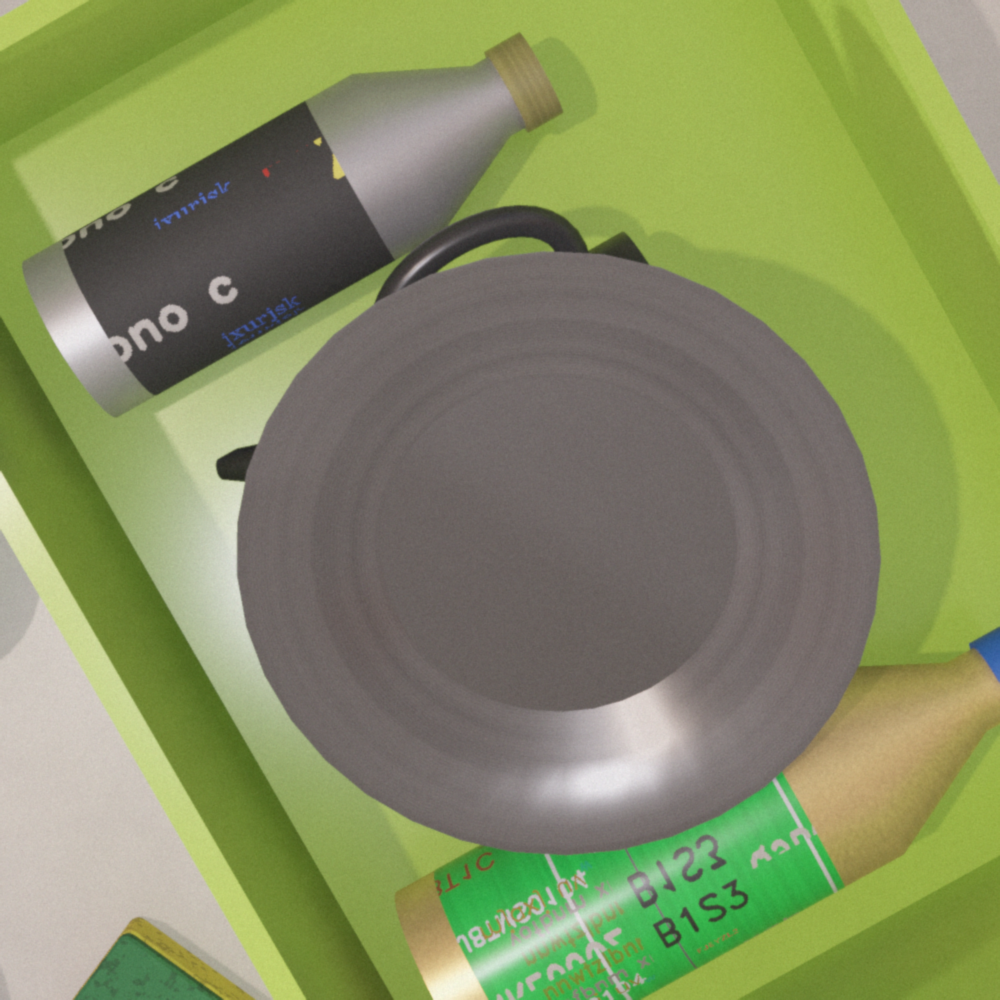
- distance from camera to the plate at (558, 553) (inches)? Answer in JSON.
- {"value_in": 25.7}
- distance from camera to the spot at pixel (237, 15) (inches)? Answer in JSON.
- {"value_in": 28.4}
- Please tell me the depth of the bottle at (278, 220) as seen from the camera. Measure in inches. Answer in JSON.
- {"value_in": 26.3}
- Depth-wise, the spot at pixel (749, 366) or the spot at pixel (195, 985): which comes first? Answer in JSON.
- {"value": "spot at pixel (749, 366)"}
